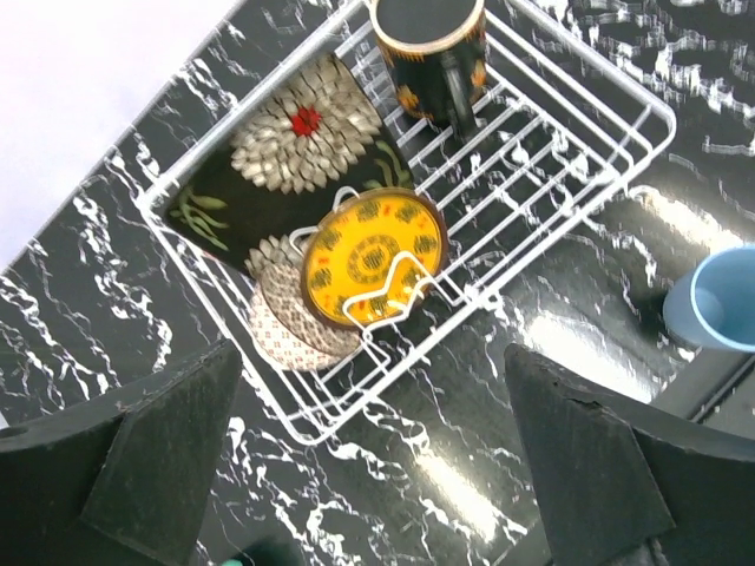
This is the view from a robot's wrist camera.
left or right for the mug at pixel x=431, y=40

Right, I think.

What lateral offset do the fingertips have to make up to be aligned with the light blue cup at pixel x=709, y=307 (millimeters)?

Roughly 309 millimeters right.

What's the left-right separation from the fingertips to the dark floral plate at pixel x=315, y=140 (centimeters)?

I'd say 5.7 centimeters left.

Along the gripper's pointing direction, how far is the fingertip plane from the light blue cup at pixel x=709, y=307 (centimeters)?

18.1 centimeters forward.

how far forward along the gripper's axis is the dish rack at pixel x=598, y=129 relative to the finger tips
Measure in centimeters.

That'd be 35.9 centimeters.

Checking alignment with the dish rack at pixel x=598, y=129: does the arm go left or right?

That's right.

